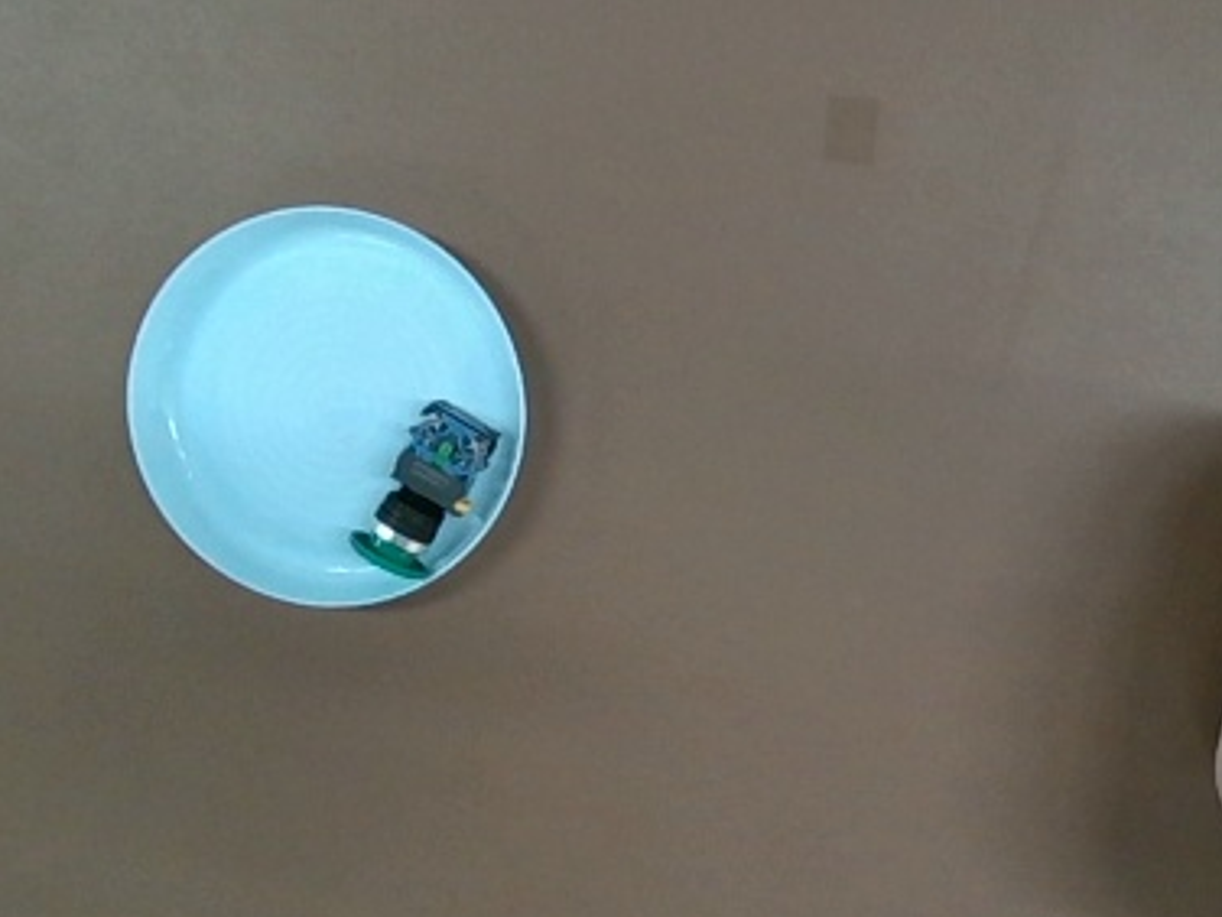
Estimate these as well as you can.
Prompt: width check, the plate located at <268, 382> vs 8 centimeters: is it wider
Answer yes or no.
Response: Yes.

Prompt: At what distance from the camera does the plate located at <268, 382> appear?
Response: Close to 23.3 inches.

